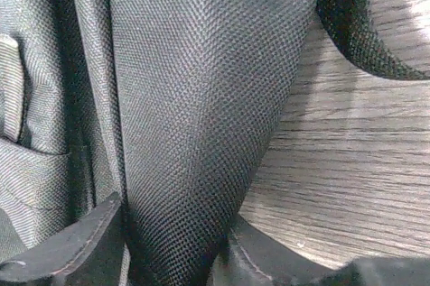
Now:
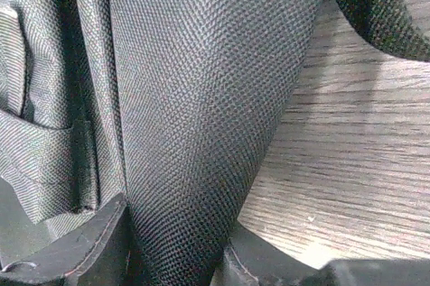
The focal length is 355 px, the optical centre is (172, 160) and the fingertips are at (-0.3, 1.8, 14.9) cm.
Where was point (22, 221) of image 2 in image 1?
[16, 248]
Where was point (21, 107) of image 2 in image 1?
[18, 134]
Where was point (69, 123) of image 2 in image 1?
[67, 148]
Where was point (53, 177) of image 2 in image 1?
[51, 202]
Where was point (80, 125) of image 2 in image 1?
[78, 151]
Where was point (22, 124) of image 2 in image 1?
[19, 151]
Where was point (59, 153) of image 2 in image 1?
[56, 179]
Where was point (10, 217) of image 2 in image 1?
[3, 246]
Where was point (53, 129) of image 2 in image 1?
[51, 155]
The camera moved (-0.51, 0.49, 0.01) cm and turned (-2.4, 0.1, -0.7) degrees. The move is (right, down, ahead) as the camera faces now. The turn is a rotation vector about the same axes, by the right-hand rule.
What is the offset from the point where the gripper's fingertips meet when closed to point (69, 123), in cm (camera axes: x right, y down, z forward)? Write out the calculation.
In image 1: (67, 148)
Lens distortion: too large to triangulate
Depth ≈ 18.0 cm
Right of the camera = (x - centre x) · depth / focal length = (69 - 172) · 18.0 / 355 = -5.2 cm
Down from the camera = (y - centre y) · depth / focal length = (123 - 160) · 18.0 / 355 = -1.9 cm
Offset = (right, down, depth) - fingertips = (-5.2, -1.9, 18.0) - (-0.3, 1.8, 14.9) = (-4.9, -3.7, 3.1) cm
Between the fingers? no
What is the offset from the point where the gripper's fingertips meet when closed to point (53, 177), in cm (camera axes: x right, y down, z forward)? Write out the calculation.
In image 1: (51, 202)
Lens distortion: small
Without the rotation = (51, 202) rotated by (2.4, -0.1, 0.7) degrees = (50, 186)
Parallax in y = 186 - 177 = 9 px, too small to triangulate
Depth ≈ 18.6 cm
Right of the camera = (x - centre x) · depth / focal length = (53 - 172) · 18.6 / 355 = -6.2 cm
Down from the camera = (y - centre y) · depth / focal length = (177 - 160) · 18.6 / 355 = 0.9 cm
Offset = (right, down, depth) - fingertips = (-6.2, 0.9, 18.6) - (-0.3, 1.8, 14.9) = (-5.9, -0.9, 3.7) cm
Between the fingers? no
